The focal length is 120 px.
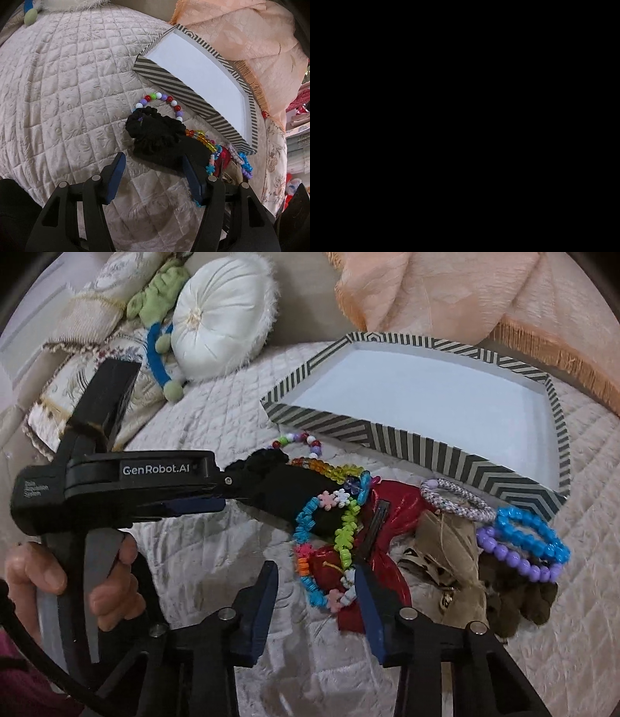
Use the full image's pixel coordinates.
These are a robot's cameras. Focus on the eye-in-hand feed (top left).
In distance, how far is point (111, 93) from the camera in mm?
148

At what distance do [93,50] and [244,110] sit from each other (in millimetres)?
423

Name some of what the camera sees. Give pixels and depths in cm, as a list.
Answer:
- black ruffled fabric scrunchie [155,134]: 12.3 cm

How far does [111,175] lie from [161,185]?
0.268 feet

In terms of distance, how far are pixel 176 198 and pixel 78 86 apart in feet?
0.660

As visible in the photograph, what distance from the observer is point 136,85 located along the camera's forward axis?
168 mm

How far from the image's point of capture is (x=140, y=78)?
0.174 m

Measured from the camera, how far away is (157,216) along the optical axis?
123mm

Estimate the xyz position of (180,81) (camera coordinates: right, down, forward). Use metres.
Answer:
(0.037, -0.062, 0.151)

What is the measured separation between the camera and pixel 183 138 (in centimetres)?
13.5

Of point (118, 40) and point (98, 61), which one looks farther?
point (118, 40)

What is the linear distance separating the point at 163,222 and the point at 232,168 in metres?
0.148

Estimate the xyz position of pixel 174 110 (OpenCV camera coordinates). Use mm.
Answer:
(32, -25, 181)

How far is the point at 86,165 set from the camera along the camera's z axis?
0.111 meters

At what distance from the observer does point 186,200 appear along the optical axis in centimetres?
14.4

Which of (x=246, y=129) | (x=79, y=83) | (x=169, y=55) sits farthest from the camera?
(x=246, y=129)

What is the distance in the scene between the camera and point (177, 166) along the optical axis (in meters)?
0.128

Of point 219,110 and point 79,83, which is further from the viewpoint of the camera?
point 219,110
